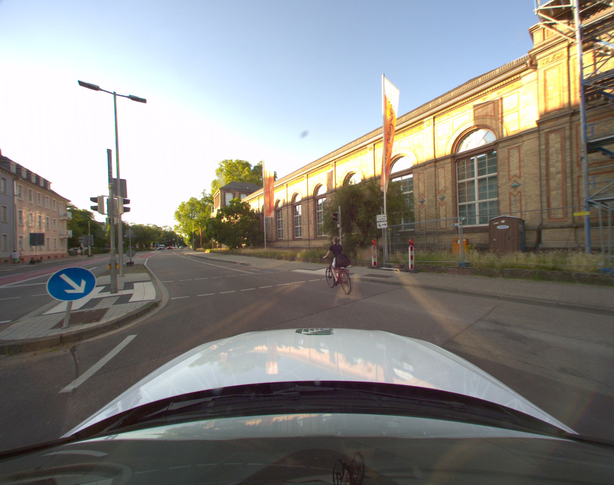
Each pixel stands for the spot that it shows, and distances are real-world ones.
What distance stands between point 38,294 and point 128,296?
3923 millimetres

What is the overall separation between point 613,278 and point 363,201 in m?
9.50

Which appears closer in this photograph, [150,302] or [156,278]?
[150,302]

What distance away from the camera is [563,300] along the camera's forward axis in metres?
5.28

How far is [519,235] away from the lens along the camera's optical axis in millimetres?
10598

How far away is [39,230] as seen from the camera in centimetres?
3539

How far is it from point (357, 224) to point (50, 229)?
52385 millimetres

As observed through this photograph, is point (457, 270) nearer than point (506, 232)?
Yes

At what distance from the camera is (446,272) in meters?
9.48

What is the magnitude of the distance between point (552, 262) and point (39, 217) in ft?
189

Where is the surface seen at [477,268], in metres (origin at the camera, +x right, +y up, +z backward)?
(6.24, -1.03, -8.64)

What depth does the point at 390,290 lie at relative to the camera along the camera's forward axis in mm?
7249

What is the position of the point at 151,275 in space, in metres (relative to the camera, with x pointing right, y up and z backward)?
(-7.78, -1.63, -11.16)

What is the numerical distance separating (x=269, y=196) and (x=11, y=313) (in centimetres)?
1988

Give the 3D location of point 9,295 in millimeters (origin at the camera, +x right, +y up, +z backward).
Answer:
(-10527, -1875, -8006)

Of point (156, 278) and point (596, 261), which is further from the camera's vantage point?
point (156, 278)

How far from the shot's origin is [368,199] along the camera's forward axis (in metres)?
13.3

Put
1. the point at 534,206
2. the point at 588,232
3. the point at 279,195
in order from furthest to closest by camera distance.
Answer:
the point at 279,195
the point at 534,206
the point at 588,232

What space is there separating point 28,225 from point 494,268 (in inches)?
2077

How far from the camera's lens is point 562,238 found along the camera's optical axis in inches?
391

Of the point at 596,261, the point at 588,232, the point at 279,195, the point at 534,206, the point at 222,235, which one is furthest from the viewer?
the point at 222,235

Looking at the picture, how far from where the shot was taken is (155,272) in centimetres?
1325

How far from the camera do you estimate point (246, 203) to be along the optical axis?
1422 inches
